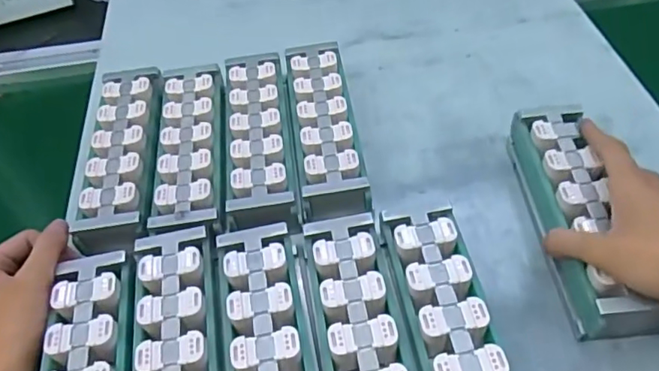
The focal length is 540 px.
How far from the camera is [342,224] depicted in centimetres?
40.1

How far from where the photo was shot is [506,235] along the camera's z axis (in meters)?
0.43

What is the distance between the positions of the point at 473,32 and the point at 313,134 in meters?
0.27

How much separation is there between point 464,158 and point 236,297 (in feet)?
0.79

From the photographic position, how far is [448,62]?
0.58 meters

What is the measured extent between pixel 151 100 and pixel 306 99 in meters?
0.15

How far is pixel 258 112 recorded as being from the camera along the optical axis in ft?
1.59

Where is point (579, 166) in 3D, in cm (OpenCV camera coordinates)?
(19.5, -1.5, 41.4)

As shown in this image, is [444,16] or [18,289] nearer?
[18,289]

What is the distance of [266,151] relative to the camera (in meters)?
0.45

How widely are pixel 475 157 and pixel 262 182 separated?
0.19 m

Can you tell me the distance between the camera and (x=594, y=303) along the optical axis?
34.7 centimetres

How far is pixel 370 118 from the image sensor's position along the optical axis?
1.721ft

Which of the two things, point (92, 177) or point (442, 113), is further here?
point (442, 113)

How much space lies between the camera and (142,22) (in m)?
0.66

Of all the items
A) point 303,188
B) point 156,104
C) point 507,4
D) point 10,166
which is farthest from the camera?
point 10,166

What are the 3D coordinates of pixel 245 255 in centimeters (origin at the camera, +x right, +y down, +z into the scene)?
(-6.0, 5.0, 38.7)

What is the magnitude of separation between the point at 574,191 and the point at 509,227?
6.2 cm

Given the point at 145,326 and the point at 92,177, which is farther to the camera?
the point at 92,177

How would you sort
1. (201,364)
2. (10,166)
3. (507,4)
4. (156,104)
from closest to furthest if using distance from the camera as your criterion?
(201,364), (156,104), (507,4), (10,166)

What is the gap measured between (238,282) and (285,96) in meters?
0.19

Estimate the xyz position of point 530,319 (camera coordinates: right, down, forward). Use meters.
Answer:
(0.145, 0.097, 0.385)

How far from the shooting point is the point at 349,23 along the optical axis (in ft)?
2.06
